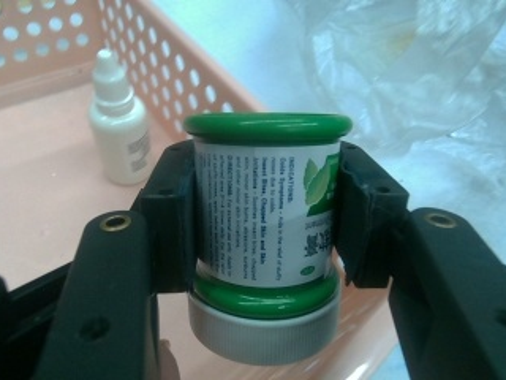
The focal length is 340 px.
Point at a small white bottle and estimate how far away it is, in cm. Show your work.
Location: (117, 113)
Opposite edges: (90, 125), (145, 108)
Apparent size = √((145 − 90)² + (125 − 108)²) = 58 px
True size ≈ 3.0 cm
Depth = focal length × true size / apparent size = 340 × 3.0 / 58 = 17.6 cm
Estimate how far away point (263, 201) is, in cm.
8.4
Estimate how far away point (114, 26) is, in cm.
23.7
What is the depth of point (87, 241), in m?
0.071
